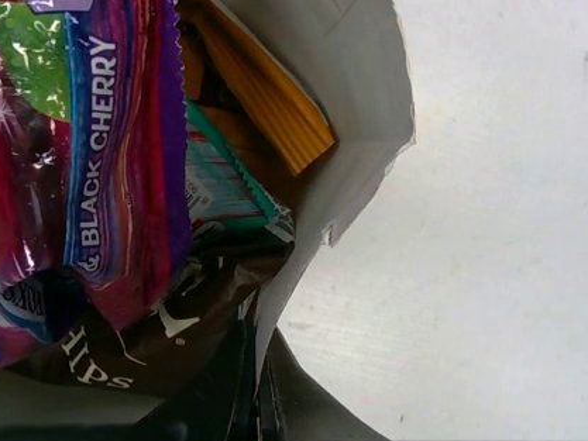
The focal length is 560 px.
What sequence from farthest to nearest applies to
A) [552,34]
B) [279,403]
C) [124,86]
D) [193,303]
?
[552,34] → [193,303] → [124,86] → [279,403]

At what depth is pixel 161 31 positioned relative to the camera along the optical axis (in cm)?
11.0

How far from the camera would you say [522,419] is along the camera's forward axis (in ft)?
1.355

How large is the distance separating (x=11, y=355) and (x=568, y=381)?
40.3 cm

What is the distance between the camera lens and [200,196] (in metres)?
0.167

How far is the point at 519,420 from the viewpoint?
1.353ft

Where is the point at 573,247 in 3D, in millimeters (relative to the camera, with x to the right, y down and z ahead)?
(194, 19, 396)

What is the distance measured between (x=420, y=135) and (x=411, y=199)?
0.041 meters

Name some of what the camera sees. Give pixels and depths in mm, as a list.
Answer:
- dark brown chip bag (144, 344): 169 mm

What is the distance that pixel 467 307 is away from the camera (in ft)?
1.281

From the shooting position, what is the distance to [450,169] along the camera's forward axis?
1.224 ft

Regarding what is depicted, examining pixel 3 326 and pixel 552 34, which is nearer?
pixel 3 326

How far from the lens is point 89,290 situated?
0.121m

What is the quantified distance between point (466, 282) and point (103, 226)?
1.044 ft

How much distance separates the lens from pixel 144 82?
0.361ft

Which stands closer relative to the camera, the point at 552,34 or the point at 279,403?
the point at 279,403

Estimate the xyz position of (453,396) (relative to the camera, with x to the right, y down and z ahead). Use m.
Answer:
(0.116, 0.128, 0.401)

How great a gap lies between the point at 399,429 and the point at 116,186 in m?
0.345
